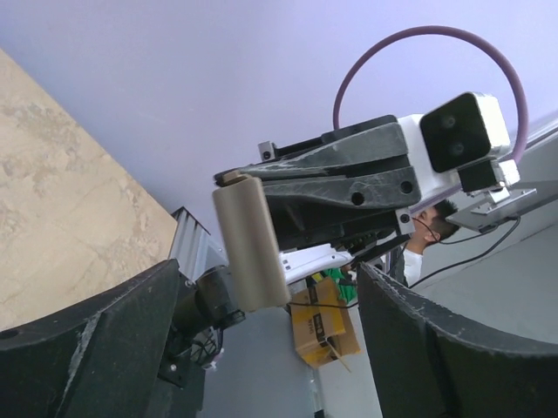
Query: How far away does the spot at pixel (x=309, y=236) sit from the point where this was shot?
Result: 219mm
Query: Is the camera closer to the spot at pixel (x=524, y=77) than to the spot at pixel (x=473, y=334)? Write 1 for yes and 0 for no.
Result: 0
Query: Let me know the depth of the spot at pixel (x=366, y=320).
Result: 124mm
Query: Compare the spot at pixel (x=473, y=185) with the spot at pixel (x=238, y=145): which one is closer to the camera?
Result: The spot at pixel (x=473, y=185)
